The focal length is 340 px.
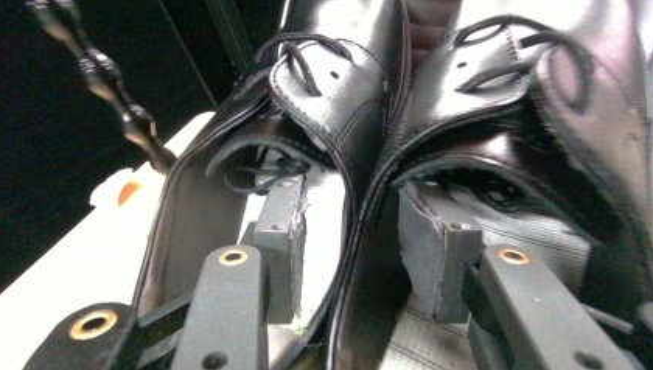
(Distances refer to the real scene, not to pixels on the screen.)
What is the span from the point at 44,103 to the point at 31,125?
66 millimetres

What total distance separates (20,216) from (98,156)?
0.256 metres

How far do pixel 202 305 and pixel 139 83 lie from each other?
4.243ft

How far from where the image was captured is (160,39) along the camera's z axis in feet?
3.738

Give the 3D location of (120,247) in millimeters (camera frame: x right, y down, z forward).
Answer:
(-245, 75, 400)

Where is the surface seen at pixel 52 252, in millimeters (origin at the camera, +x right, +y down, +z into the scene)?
(-343, 85, 419)

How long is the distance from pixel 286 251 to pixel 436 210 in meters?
0.040

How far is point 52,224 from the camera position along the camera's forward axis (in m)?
1.007

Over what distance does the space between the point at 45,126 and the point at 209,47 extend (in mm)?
582

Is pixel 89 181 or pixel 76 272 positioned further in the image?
pixel 89 181

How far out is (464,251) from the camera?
0.081m

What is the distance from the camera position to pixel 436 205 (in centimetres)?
9.0

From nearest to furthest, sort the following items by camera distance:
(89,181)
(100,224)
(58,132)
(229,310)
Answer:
(229,310)
(100,224)
(58,132)
(89,181)

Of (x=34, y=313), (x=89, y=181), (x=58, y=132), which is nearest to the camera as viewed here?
(x=34, y=313)

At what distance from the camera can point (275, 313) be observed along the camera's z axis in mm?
84

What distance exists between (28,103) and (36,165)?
172 mm

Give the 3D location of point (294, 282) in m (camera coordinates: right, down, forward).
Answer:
(-0.008, 0.024, 0.084)

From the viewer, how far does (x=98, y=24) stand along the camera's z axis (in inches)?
39.27

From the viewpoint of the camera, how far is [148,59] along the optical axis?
1.134 meters

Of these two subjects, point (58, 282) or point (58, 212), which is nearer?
point (58, 282)

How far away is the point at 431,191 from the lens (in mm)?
99

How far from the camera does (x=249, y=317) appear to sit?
5.8cm

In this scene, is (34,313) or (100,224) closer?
(34,313)
